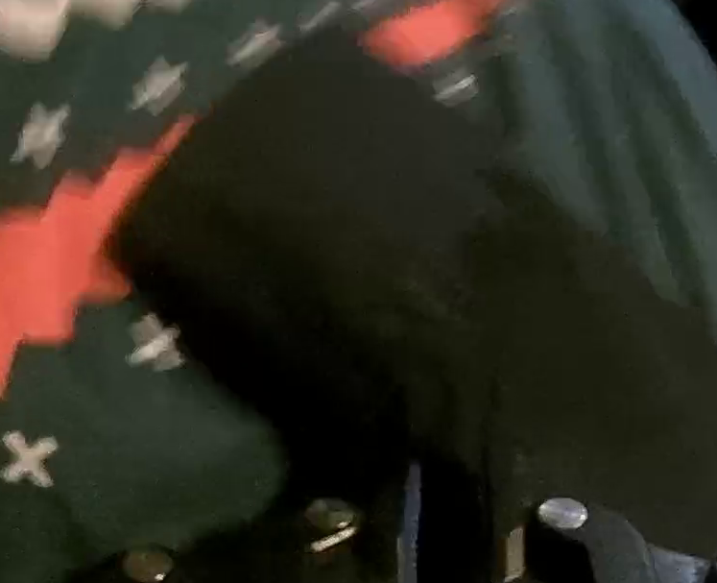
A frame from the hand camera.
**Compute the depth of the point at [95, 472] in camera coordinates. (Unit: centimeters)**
10.9

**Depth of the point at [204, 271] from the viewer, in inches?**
5.4

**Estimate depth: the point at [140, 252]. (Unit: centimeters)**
13.8

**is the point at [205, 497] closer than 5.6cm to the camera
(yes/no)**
no

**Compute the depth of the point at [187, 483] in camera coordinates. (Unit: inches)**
4.6

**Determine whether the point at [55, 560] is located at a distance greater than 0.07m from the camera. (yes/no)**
yes

